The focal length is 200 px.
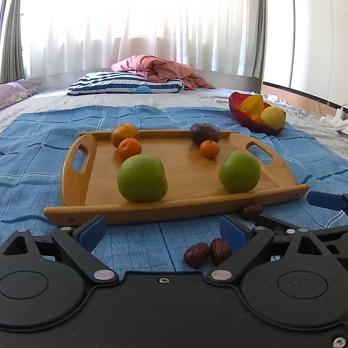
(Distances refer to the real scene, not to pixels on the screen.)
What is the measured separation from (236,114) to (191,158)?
33.8 centimetres

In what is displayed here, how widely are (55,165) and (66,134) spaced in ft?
0.399

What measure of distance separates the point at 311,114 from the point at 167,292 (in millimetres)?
1344

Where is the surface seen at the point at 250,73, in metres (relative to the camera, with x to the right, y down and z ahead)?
(0.785, -1.002, 1.726)

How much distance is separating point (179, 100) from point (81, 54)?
1.055 metres

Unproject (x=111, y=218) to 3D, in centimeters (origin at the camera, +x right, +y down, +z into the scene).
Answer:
(-6.7, 4.9, 20.6)

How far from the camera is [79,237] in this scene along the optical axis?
9.5 cm

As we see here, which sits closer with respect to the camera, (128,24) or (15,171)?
(15,171)

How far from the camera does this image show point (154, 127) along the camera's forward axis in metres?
0.474

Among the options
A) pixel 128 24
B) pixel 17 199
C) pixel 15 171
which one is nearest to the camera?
pixel 17 199

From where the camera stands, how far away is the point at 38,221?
7.44 inches

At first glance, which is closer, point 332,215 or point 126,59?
point 332,215

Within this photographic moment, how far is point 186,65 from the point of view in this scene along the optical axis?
1395mm

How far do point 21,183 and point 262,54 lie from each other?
6.833ft

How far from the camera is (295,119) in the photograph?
0.832 meters

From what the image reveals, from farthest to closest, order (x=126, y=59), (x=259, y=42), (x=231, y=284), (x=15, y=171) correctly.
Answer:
(x=259, y=42), (x=126, y=59), (x=15, y=171), (x=231, y=284)

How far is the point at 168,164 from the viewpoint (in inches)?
13.19

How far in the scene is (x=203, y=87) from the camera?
1.491 metres

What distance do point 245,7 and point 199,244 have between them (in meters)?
2.179

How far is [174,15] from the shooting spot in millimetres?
1313

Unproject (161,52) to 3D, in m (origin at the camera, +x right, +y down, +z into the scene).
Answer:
(-0.092, -1.048, 1.495)

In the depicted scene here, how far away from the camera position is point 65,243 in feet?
0.250

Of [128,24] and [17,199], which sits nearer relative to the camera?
[17,199]
